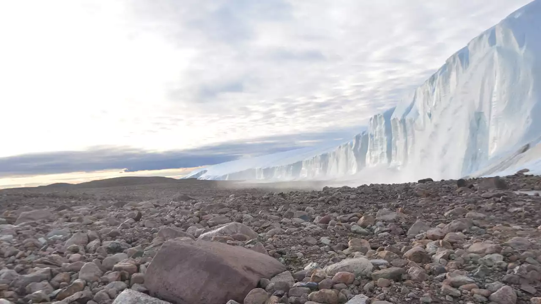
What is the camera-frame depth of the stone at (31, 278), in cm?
283.8
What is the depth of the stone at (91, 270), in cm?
288.7
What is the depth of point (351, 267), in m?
2.45
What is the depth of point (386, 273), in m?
2.32
